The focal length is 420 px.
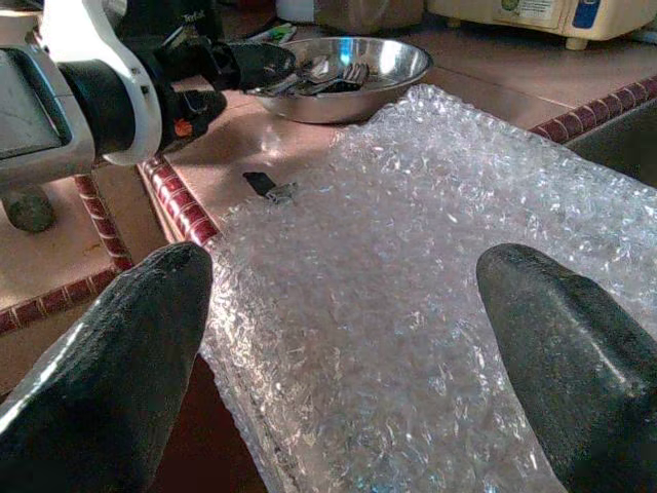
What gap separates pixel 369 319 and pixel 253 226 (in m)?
0.080

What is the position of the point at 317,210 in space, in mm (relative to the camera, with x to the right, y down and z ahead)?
(-4, -15, 198)

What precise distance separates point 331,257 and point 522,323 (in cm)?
10.2

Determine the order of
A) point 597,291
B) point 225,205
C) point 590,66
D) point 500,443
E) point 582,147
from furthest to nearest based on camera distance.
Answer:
point 590,66 > point 582,147 > point 225,205 > point 500,443 > point 597,291

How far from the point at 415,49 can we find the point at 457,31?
0.190 m

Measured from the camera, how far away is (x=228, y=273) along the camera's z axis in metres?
0.183

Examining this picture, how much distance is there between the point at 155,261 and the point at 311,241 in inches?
4.15

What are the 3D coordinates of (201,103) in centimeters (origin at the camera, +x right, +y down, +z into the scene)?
(-7.4, -8.1, 24.2)

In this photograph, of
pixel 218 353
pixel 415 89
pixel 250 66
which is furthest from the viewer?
pixel 250 66

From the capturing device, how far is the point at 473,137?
0.201m

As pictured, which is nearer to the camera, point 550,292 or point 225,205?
point 550,292

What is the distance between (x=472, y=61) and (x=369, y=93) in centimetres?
17.3

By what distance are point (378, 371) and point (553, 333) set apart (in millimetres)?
72

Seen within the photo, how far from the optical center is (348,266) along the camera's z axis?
16.8cm

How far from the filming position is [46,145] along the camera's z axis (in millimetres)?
184

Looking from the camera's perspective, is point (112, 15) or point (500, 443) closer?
point (500, 443)

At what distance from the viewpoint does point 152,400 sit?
0.218ft

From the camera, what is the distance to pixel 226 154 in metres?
0.298

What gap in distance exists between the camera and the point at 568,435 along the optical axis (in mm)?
67

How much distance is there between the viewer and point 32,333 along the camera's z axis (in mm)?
350

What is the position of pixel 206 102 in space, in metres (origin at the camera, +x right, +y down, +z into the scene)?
(-0.073, -0.085, 0.251)

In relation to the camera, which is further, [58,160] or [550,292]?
[58,160]

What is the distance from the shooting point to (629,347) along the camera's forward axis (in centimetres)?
5.7
